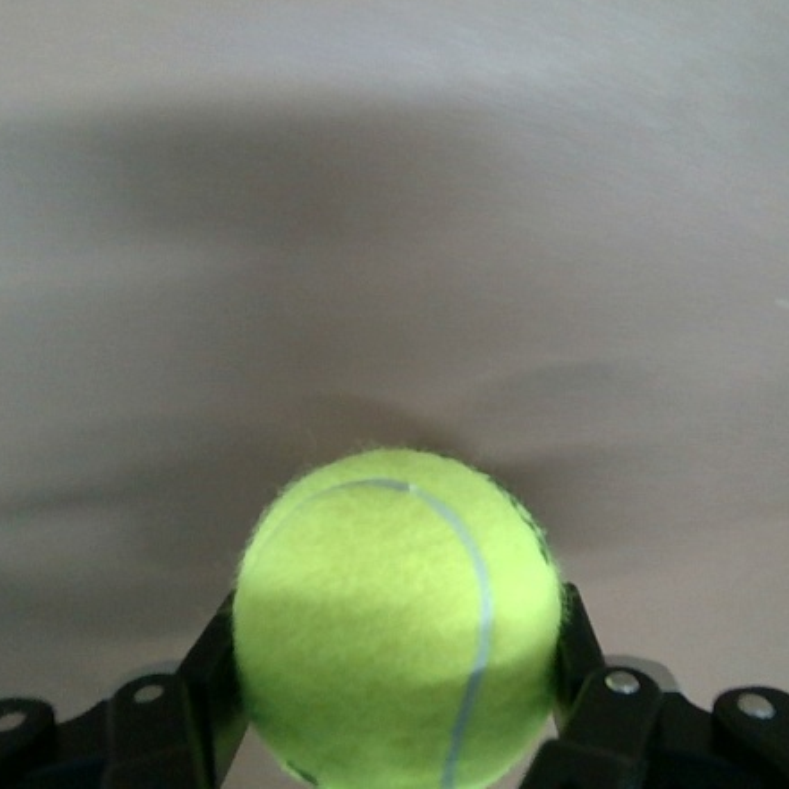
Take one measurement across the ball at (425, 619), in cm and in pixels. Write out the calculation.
True size ≈ 6.0 cm
Endpoints: (233, 619), (560, 619)
Apparent size = 560 - 233 = 327 px
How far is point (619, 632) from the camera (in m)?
0.21
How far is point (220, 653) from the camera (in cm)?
12.9
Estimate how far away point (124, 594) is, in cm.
19.7
